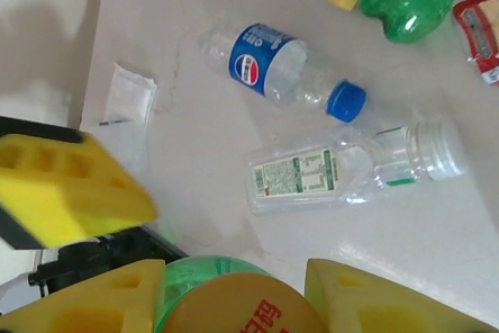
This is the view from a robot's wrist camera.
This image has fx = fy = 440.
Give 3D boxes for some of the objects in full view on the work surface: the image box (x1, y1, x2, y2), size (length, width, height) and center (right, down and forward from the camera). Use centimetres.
- clear plastic bottle: [246, 120, 465, 214], [15.4, 5.8, 6.2], [7.8, 0.0, 33.8] cm
- clear plastic bottle: [200, 15, 366, 123], [14.9, 5.2, 6.0], [3.1, -8.4, 37.5] cm

